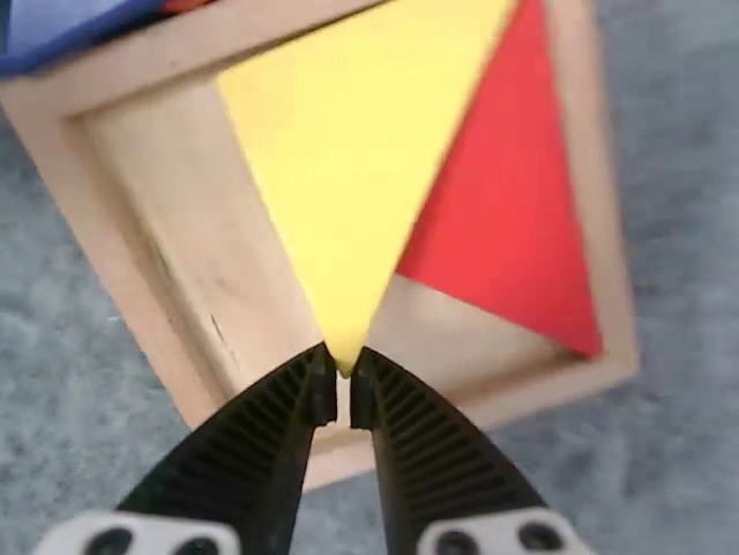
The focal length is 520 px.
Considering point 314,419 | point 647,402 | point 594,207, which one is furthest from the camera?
point 647,402

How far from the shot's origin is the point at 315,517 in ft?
0.565

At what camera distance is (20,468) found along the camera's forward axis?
0.506ft

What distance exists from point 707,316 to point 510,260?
0.065 m

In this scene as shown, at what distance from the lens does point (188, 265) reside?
136mm

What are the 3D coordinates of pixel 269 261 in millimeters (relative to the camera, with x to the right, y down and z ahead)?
(-25, -2, 137)

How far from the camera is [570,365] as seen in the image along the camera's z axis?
155mm

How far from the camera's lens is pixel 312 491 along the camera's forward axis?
16.9 cm

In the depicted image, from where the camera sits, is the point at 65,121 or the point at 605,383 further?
the point at 605,383

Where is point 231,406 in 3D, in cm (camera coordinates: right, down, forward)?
(-2.5, 2.6, 10.0)

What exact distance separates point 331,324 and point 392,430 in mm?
33

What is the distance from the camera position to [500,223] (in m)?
0.139

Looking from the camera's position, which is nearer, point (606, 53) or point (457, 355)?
point (606, 53)

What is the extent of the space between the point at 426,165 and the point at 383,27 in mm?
32

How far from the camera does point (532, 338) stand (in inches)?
5.97

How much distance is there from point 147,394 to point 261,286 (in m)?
0.047

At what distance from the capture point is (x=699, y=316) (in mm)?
155

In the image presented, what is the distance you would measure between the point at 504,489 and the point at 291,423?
0.039 m

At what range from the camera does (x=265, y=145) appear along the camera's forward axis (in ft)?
0.396

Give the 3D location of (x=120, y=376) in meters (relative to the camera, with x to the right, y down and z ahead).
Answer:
(-0.067, 0.029, 0.146)

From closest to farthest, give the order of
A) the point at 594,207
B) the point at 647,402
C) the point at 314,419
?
the point at 314,419
the point at 594,207
the point at 647,402

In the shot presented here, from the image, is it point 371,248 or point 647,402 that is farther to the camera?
point 647,402
